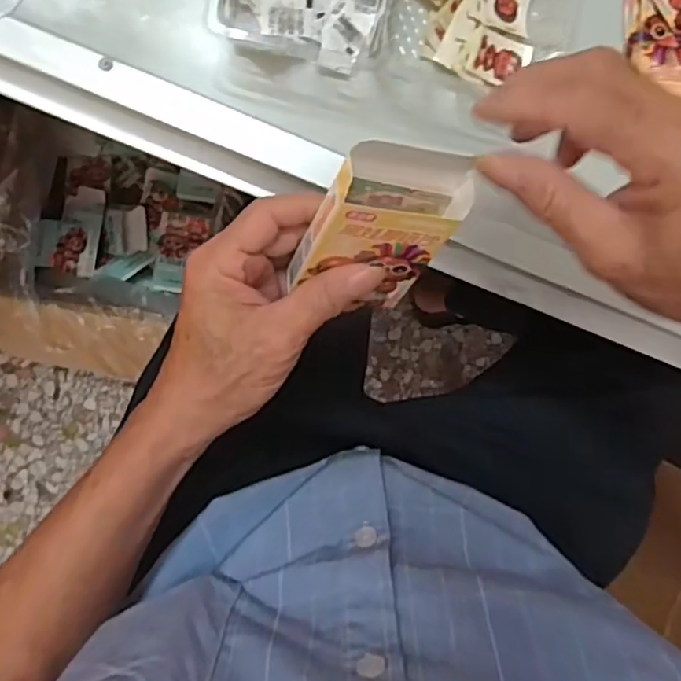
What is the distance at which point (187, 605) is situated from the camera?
30.9 cm

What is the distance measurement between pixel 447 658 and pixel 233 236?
206mm

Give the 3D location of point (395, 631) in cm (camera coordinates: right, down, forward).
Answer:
(2.3, 11.6, 31.2)

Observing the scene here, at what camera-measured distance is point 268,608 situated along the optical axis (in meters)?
0.34

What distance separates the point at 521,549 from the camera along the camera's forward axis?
14.42 inches

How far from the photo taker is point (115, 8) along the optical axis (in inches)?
14.07

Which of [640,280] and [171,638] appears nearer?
[640,280]

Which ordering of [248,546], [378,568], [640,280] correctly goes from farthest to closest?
[248,546] → [378,568] → [640,280]

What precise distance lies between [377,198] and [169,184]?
0.64m

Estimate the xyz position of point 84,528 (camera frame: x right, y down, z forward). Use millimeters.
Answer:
(-127, 84, 341)

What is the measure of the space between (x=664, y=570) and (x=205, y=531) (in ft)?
1.86

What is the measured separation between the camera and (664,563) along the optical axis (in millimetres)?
767

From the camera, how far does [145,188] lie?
88.7cm

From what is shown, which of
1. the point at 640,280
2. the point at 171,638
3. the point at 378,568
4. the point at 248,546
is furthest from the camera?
the point at 248,546

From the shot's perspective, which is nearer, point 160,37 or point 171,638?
point 171,638

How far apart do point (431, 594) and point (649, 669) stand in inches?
3.56

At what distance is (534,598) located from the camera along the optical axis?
32.0 cm

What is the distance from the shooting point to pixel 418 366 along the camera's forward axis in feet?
3.78

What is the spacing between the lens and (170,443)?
0.34 meters

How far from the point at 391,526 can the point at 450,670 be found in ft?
0.30

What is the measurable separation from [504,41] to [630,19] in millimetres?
100

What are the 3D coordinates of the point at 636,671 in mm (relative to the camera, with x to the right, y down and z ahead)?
(112, 117, 280)
